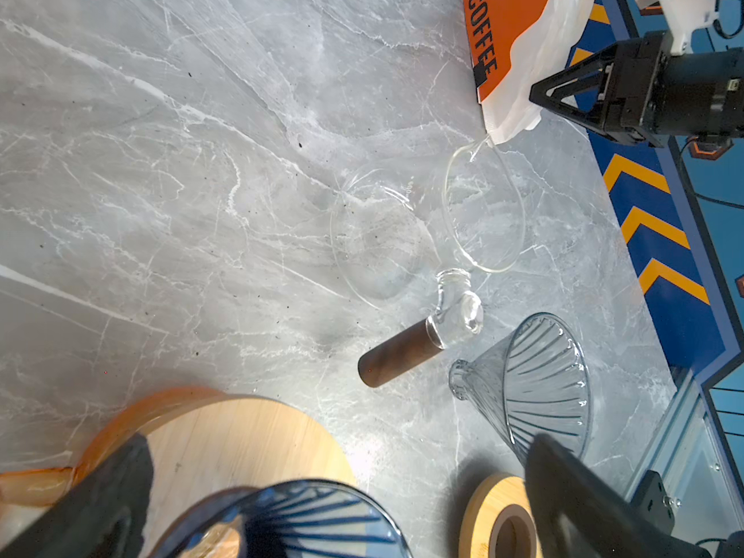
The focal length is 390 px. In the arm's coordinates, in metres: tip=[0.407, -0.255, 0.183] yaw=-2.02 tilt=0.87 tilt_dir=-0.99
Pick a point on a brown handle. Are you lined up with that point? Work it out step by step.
Brown handle: at (411, 348)
Where the gripper would land if it went straight down: (247, 416)
Offset right in the picture ~ 0.109 m
Offset up in the picture ~ 0.022 m
Picture right, in the arm's axes = (cos(yaw), sin(yaw)) = (cos(-2.02), sin(-2.02)) = (-0.434, -0.901)
Picture up, in the arm's axes = (-sin(yaw), cos(yaw)) = (0.901, -0.434)
Move = offset right * picture right + offset up * picture up = 0.109 * (-0.434, -0.901) + 0.022 * (0.901, -0.434) = (-0.027, -0.108) m
New position = tip + move = (0.407, -0.255) + (-0.027, -0.108) = (0.380, -0.363) m
Length of the move = sqrt((-0.027)**2 + (-0.108)**2) = 0.111 m
Lined up (within 0.02 m)? 0.111 >= 0.02, so no
